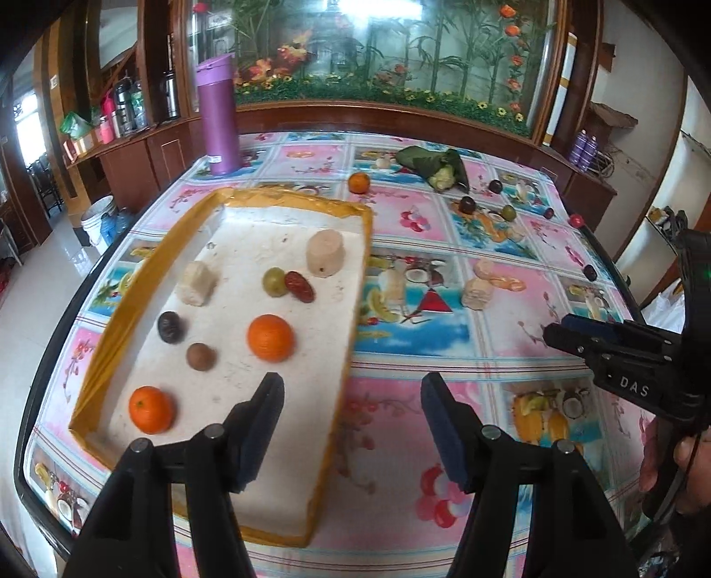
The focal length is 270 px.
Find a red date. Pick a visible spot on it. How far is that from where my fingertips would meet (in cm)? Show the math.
Where the fingertips would meet: pixel (350, 377), depth: about 13.1 cm
Red date: pixel (300, 287), depth: about 22.1 cm
Ahead = object depth - fingertip depth = 22.1 - 13.1 = 9.0 cm
Right of the fingertips: about -4.2 cm
Down from the fingertips: about -5.0 cm
Distance = sqrt(ahead^2 + right^2 + down^2) = sqrt(9.0^2 + (-4.2)^2 + (-5.0)^2) = 11.1 cm
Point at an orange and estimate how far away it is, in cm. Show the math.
Pixel: (270, 336)
Edges: (259, 316), (282, 360)
Size in the image = sqrt((282 - 259)^2 + (360 - 316)^2) = 50 px
True size: about 3.5 cm
Distance from the camera = focal length * true size / size in the image = 270 * 3.5 / 50 = 18.9 cm
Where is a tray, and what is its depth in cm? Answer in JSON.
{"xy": [243, 233], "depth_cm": 28.5}
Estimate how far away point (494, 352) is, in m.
0.22
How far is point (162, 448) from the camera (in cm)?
6.4
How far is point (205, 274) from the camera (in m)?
0.22
